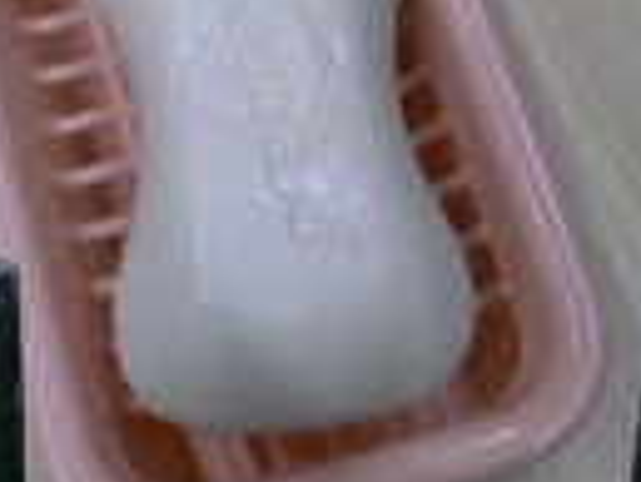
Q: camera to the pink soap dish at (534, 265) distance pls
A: 16.5 centimetres
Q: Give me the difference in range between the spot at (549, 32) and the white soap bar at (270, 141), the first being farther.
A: 6.2 centimetres
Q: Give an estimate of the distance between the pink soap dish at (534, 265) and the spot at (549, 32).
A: 6.3 centimetres
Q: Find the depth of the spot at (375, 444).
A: 16.1 centimetres
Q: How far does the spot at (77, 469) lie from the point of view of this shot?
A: 14.8 centimetres
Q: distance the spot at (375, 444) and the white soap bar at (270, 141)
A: 4.8 centimetres
